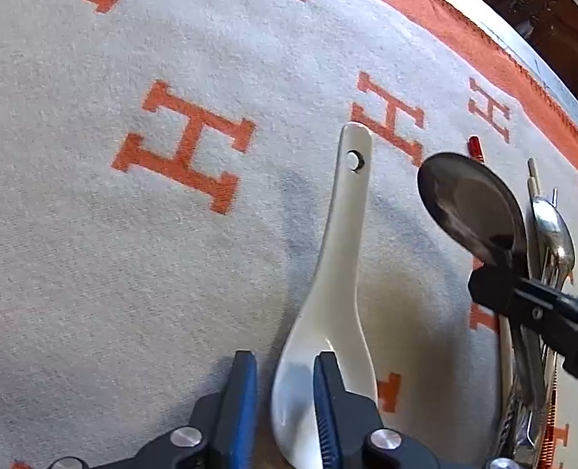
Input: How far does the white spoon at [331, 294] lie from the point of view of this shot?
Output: 13.7 centimetres.
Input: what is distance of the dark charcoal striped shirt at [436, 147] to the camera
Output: I'd need a view that shows the dark charcoal striped shirt, and this one doesn't.
